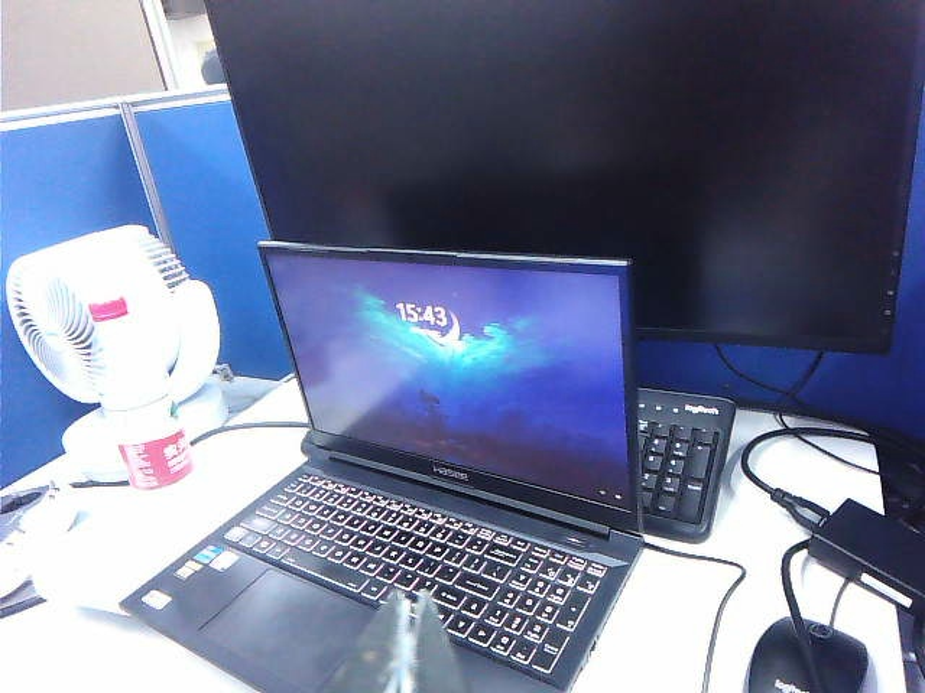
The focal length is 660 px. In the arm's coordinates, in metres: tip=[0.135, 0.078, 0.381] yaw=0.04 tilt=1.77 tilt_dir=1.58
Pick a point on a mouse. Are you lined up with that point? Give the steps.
Mouse: at (808, 661)
Where the gripper would land, going straight down: below the image
Error right in the image ≈ 0.173 m
Error up in the image ≈ 0.227 m
Image right, in the arm's axes = (cos(yaw), sin(yaw)) = (cos(0.04), sin(0.04)) = (0.999, 0.040)
Image up, in the arm's axes = (-sin(yaw), cos(yaw)) = (-0.040, 0.999)
Move = error right · image right + error up · image up = 0.173 · (0.999, 0.040) + 0.227 · (-0.040, 0.999) = (0.164, 0.234) m
New position = tip + move = (0.135, 0.078) + (0.164, 0.234) = (0.299, 0.312) m
Length of the move = √(0.164² + 0.234²) = 0.286 m
Lined up (within 0.02 m)? 0.286 ≥ 0.02, so no
